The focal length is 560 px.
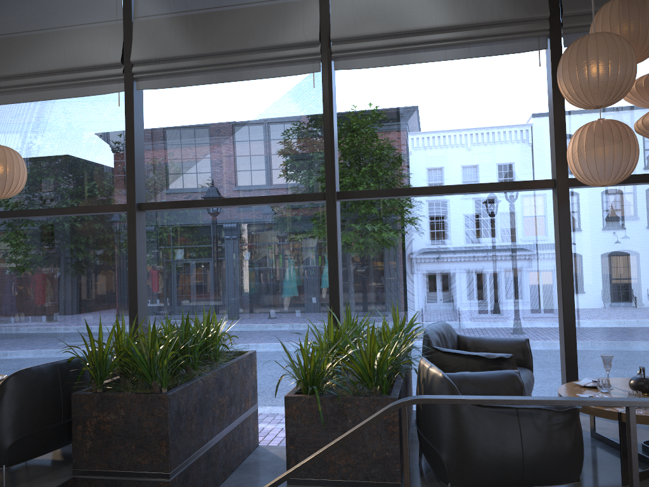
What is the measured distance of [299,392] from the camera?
3.65m

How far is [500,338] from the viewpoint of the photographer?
486 cm

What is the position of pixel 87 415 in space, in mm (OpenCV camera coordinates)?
(-1577, 1143, 3734)

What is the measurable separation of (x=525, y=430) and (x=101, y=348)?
271 centimetres

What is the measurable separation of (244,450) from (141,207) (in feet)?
8.55

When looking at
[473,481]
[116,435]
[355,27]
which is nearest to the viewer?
[473,481]

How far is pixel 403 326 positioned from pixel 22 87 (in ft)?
15.4

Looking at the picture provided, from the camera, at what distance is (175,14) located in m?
5.70

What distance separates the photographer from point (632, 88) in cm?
392

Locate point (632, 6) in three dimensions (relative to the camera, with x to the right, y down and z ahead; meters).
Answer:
(2.06, -1.58, 3.75)

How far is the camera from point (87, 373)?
414 centimetres

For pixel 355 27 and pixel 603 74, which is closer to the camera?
pixel 603 74

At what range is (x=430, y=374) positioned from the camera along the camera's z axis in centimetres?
320

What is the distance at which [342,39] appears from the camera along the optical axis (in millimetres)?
5307

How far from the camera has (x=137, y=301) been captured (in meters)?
5.67

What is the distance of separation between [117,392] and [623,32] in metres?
4.15

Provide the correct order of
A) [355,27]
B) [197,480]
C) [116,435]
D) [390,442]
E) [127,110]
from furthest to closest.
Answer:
[127,110] > [355,27] > [197,480] > [116,435] > [390,442]

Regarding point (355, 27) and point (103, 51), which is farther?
point (103, 51)

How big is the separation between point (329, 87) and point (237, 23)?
115 centimetres

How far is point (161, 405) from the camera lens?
11.9 feet

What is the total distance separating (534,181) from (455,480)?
9.81 feet

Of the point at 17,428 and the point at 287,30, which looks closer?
the point at 17,428

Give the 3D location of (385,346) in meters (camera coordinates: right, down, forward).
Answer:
(0.39, 0.65, 3.57)
